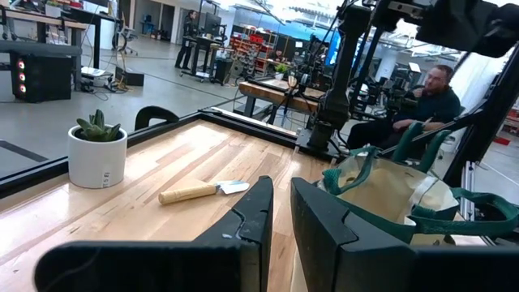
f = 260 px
Suppose the image is cut down the middle and the two halves trade places. Would the smooth wooden tool handle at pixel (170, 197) then sit in the right-hand half?
(A) yes
(B) no
Answer:
A
If the left side of the image is trimmed away right up to the gripper, is the smooth wooden tool handle removed?
(A) yes
(B) no
Answer:
A
